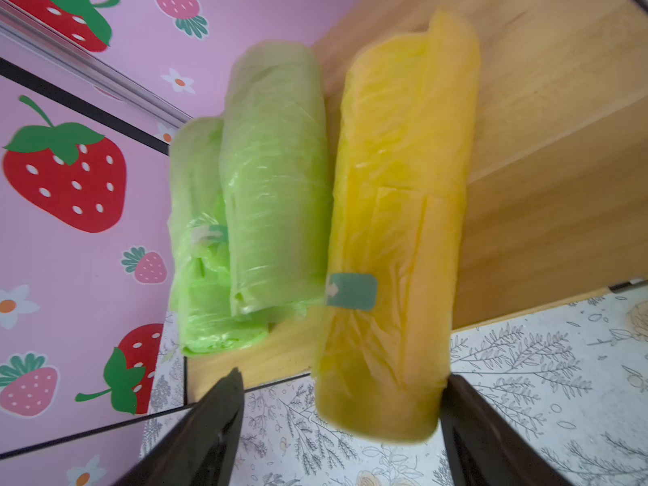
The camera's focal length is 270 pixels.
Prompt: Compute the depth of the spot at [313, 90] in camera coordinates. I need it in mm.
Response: 150 mm

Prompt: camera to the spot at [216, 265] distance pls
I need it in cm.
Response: 14.3 cm

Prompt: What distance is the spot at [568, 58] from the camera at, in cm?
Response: 10.8 cm

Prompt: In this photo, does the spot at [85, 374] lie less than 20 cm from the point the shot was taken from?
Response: no

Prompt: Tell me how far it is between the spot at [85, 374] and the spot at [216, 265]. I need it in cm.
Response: 57.4 cm

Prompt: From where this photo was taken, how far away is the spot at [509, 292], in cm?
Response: 10.6 cm

